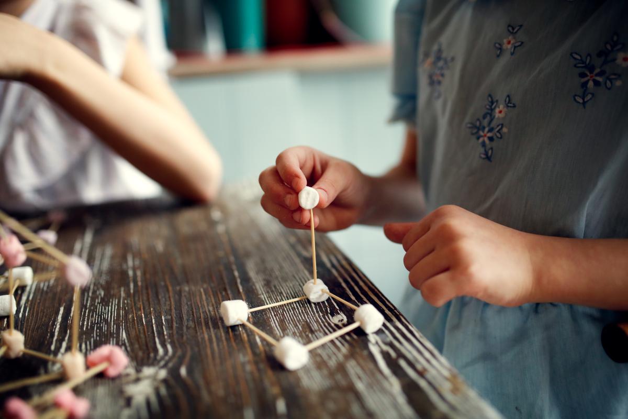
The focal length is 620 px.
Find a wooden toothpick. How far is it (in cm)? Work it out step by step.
Position in the image: (313, 245)
Edges: (311, 208), (314, 284)
Size in pixels = √((314 - 311)² + (284 - 208)²) = 76 px
Real size ≈ 4.5 cm
Depth = focal length · real size / size in pixels = 620 · 4.5 / 76 = 36.7 cm
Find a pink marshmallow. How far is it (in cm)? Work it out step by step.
Position in the image: (110, 358)
Edges: (88, 355), (128, 364)
Size in pixels = √((128 - 88)² + (364 - 355)²) = 41 px
Real size ≈ 2.1 cm
Depth = focal length · real size / size in pixels = 620 · 2.1 / 41 = 31.8 cm
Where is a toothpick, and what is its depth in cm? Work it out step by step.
Position in the image: (68, 385)
Edges: (30, 405), (109, 363)
Size in pixels = √((109 - 30)² + (405 - 363)²) = 89 px
Real size ≈ 4.4 cm
Depth = focal length · real size / size in pixels = 620 · 4.4 / 89 = 30.7 cm
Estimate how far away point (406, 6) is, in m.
0.503
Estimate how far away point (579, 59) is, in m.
0.375
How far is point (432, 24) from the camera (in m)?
0.476
